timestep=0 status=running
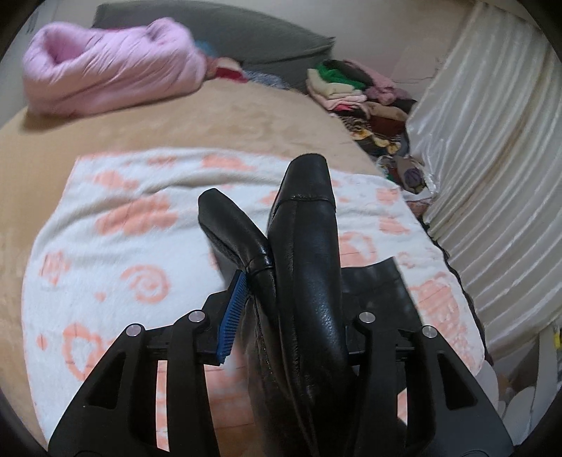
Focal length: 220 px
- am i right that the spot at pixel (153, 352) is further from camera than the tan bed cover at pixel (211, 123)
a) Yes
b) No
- b
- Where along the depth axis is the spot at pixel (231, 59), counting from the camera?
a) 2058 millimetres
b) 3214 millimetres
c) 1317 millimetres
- c
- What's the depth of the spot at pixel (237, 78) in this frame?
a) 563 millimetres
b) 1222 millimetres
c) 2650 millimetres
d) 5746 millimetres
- b
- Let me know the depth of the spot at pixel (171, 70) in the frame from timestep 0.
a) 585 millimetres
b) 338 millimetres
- a
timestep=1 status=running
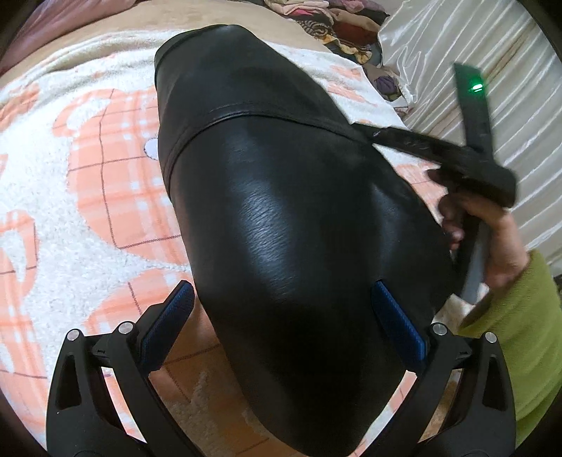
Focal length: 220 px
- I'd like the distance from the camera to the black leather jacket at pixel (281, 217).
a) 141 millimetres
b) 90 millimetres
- b
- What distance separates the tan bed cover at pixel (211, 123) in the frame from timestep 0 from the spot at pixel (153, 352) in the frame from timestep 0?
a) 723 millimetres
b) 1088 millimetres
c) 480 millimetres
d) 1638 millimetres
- a
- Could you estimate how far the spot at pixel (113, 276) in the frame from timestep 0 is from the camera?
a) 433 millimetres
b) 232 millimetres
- b
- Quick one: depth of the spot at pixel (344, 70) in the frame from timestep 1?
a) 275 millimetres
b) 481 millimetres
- b
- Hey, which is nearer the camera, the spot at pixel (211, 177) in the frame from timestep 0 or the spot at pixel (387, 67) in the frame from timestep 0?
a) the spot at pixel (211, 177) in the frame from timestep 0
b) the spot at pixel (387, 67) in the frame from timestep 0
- a
